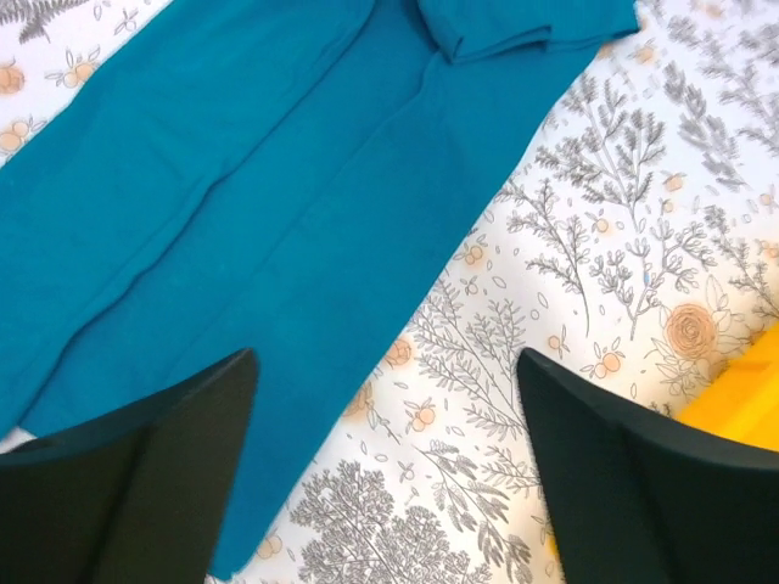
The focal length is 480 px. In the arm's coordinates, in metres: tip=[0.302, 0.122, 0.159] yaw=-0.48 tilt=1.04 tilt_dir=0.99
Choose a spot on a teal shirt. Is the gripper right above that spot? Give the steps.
Teal shirt: pixel (304, 256)
Spot straight below the gripper: (349, 366)
Error right in the picture ≈ -0.028 m
Error up in the picture ≈ 0.067 m
Picture right, in the arm's axes = (cos(yaw), sin(yaw)) = (cos(-0.48), sin(-0.48)) = (0.887, -0.462)
Picture up, in the arm's axes = (-sin(yaw), cos(yaw)) = (0.462, 0.887)
Move = error right × picture right + error up × picture up = -0.028 × (0.887, -0.462) + 0.067 × (0.462, 0.887) = (0.006, 0.072) m
Goal = tip + move = (0.302, 0.122) + (0.006, 0.072) = (0.308, 0.194) m
Distance to move = √(0.006² + 0.072²) = 0.072 m
Lined up (within 0.02 m)? 0.072 ≥ 0.02, so no
